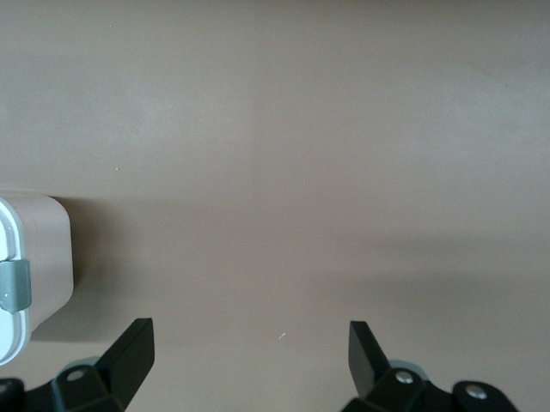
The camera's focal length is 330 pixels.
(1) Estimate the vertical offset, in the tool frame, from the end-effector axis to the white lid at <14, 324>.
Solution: down 120 millimeters
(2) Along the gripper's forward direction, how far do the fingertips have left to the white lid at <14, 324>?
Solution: 251 millimeters
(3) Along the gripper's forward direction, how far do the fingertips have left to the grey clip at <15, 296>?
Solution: 243 millimeters
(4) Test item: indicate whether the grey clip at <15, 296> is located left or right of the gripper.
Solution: left
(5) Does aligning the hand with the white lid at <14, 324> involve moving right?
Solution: no
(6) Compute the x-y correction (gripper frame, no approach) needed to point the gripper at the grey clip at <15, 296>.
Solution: left 313 millimeters, down 80 millimeters
